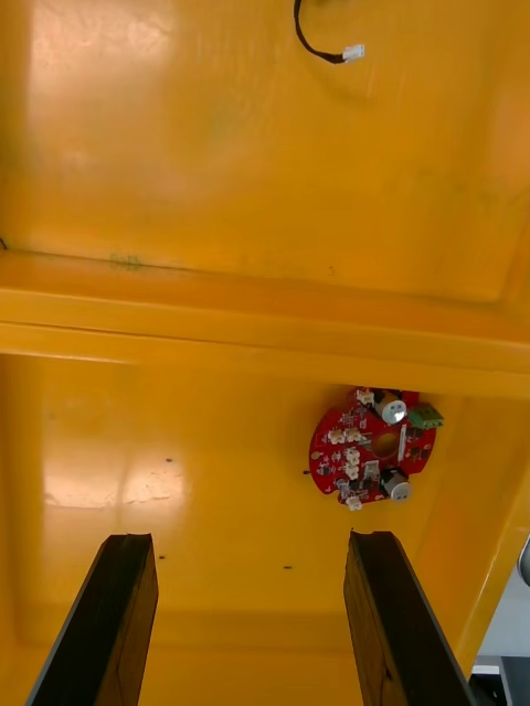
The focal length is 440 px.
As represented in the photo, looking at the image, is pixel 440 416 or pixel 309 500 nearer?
pixel 440 416

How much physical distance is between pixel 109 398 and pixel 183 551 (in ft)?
0.43

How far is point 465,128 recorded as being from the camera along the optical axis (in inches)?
9.24

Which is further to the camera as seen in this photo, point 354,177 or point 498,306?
point 498,306

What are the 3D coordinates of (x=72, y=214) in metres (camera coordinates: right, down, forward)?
(-0.101, -0.071, 0.238)

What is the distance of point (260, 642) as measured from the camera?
13.98 inches

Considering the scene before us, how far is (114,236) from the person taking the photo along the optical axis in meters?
0.24

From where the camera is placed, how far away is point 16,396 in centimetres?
27.1

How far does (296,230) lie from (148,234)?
8.4cm

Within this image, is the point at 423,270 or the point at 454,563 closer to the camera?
the point at 423,270

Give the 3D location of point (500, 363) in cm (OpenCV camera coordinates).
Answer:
(12.0, 1.0, 21.0)

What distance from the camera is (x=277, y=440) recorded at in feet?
0.95

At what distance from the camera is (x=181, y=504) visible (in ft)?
1.00

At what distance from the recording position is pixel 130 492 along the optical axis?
0.979 ft

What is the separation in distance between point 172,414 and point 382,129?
0.21m

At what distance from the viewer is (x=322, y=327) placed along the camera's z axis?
199 mm

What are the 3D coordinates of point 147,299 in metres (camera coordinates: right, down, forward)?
(-0.048, -0.019, 0.196)

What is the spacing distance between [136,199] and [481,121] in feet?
0.64

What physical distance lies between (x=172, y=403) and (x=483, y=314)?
19.4 cm

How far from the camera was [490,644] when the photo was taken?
379 mm

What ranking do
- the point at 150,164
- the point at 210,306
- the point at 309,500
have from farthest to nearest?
the point at 309,500, the point at 150,164, the point at 210,306

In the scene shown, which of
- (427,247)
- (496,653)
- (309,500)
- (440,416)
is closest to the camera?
(427,247)

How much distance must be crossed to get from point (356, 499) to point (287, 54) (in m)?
0.27
